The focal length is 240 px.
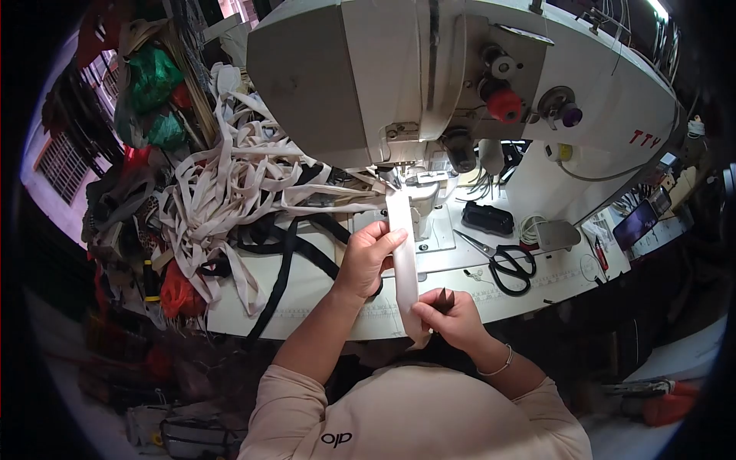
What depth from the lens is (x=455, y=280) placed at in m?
0.424

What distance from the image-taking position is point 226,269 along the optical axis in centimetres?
46.9

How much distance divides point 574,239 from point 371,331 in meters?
0.426

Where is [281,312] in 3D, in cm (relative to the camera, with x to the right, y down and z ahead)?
(-19.6, 17.8, 42.4)

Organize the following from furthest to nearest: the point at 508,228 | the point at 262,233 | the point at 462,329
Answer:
1. the point at 262,233
2. the point at 508,228
3. the point at 462,329

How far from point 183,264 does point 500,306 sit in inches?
28.59

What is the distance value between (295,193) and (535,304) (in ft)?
1.857

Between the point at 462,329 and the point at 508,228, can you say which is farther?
the point at 508,228

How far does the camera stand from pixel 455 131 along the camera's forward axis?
0.165 metres

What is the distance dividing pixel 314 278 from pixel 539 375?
46.9cm

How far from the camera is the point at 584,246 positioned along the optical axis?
1.362 feet

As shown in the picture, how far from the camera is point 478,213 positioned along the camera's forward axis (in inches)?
18.16

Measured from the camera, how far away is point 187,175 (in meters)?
0.515

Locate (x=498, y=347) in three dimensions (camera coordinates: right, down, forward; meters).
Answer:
(0.167, 0.173, 0.267)

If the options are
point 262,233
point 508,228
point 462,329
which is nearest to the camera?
point 462,329

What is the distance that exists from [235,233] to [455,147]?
21.42 inches

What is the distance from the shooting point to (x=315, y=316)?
0.295 meters

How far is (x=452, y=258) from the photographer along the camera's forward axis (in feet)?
1.447

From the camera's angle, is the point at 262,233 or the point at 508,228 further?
the point at 262,233

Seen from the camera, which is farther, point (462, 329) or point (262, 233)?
point (262, 233)

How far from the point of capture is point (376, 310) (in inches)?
16.22

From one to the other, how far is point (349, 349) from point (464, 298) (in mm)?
360

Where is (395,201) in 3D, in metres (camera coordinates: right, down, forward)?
(0.022, -0.030, 0.305)
